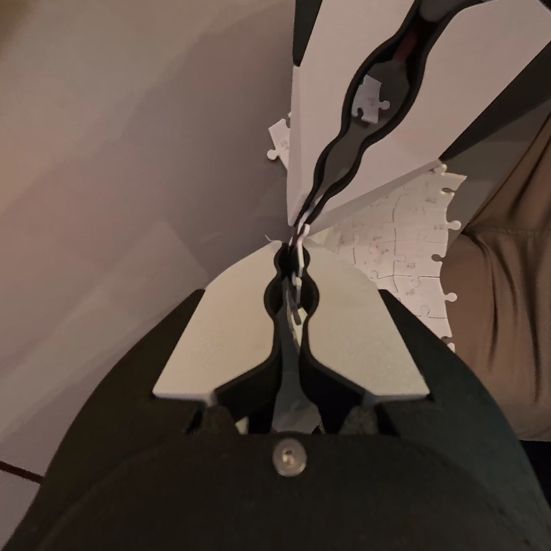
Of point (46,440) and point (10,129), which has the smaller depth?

Point (10,129)

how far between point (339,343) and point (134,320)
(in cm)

~12.4 centimetres

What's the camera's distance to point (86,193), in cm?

~13.9 centimetres

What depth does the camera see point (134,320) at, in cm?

~15.6 centimetres

